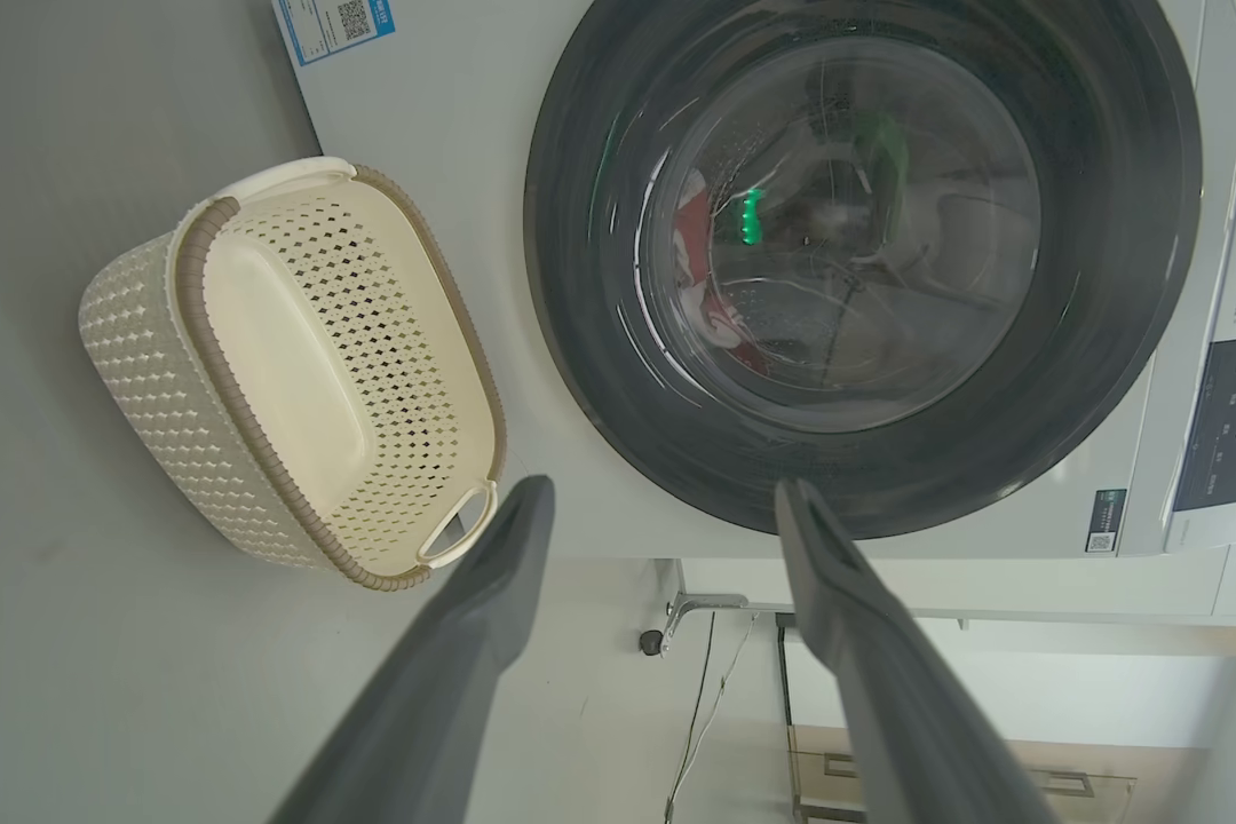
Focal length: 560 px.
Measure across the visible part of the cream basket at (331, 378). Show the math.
True size ≈ 25.2 cm
Opposite edges: (175, 482), (458, 295)
Size in pixels = √((458 - 175)² + (482 - 295)²) = 339 px
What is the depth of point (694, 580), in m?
1.411
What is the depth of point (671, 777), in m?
1.518
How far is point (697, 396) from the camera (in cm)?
51.2
